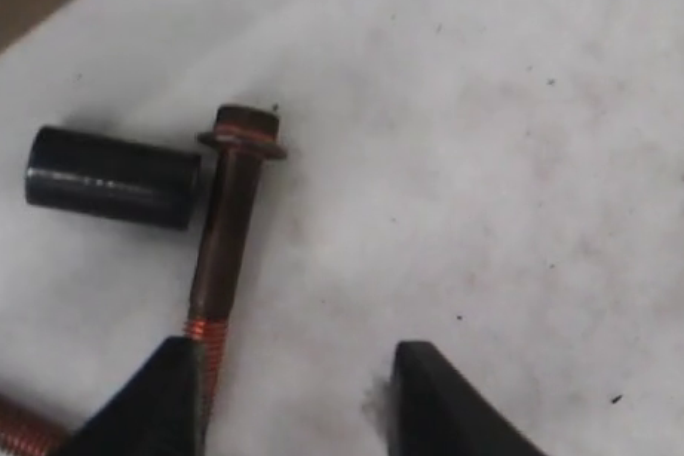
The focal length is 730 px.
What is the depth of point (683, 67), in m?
0.197
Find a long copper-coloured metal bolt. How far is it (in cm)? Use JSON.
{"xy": [226, 219], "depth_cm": 15.9}
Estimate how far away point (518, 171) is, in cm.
18.5
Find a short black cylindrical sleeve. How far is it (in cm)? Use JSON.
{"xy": [110, 178], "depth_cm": 15.2}
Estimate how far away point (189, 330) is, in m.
0.157
